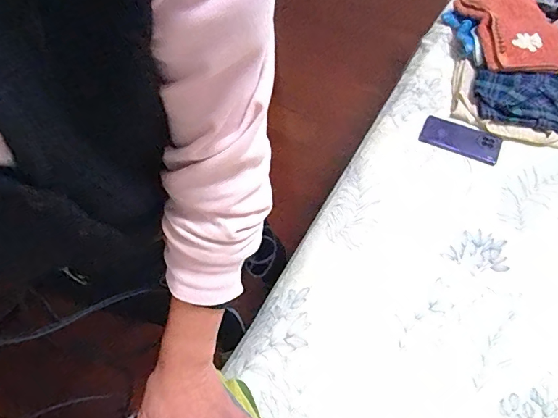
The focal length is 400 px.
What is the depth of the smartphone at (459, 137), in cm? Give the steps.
Opposite edges: (423, 126), (499, 152)
True span parallel to the image plane ≈ 17.4 cm
Apparent span = √((499 − 423)² + (152 − 126)²) = 80 px
Depth = focal length × true span / apparent span = 400 × 17.4 / 80 = 87.0 cm
